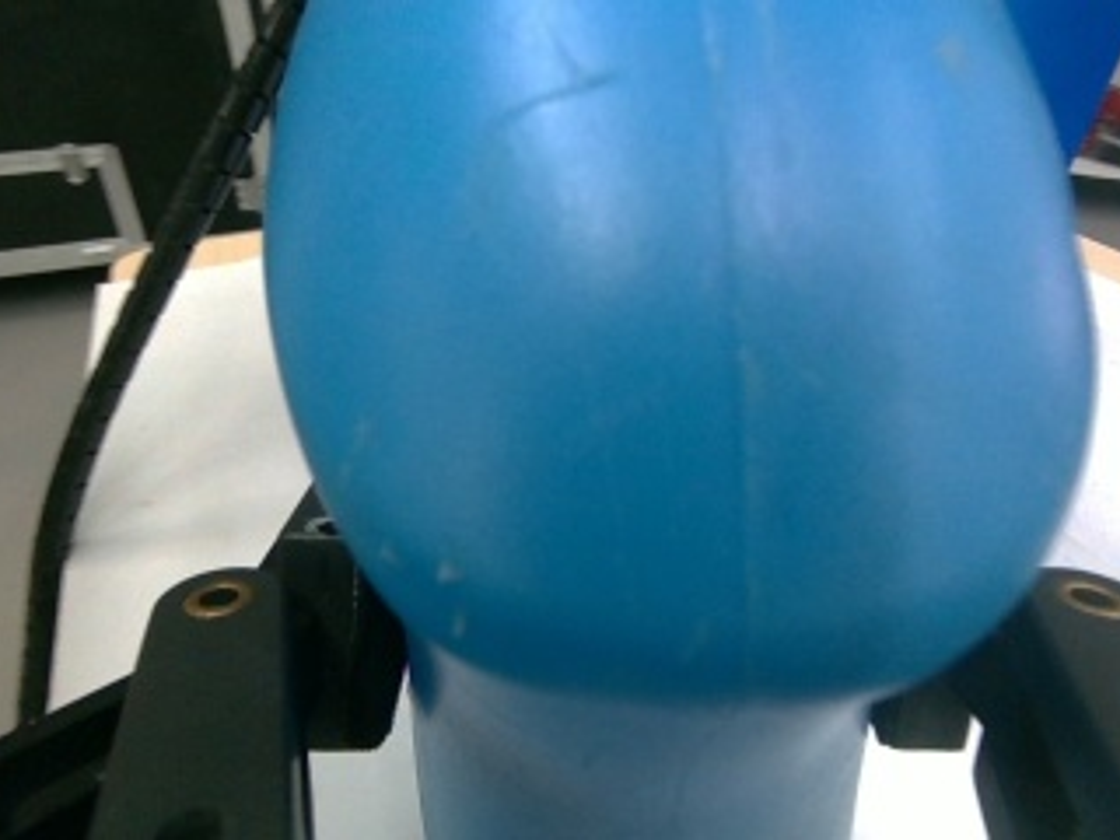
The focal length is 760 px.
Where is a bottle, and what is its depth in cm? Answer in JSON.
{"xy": [677, 295], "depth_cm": 4.5}
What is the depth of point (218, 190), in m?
0.191
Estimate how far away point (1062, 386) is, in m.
0.053
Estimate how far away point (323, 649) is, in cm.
7.7
